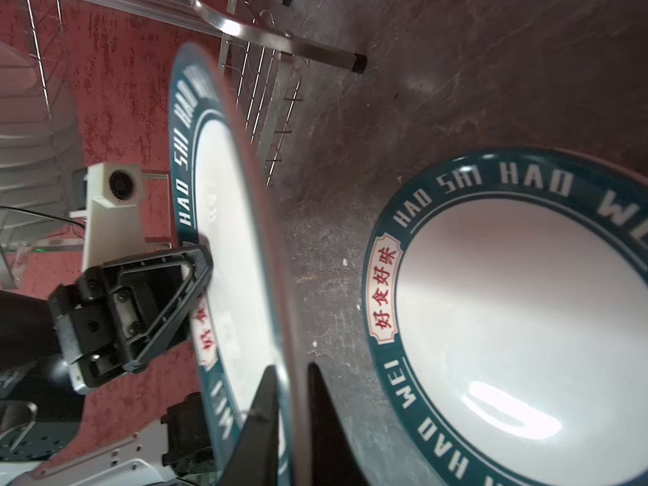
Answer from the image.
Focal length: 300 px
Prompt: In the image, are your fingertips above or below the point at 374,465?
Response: above

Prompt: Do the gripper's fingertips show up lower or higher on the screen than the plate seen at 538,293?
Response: lower

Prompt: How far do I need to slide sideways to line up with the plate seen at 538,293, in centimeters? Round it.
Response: 13 right

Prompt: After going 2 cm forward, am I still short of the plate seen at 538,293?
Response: yes

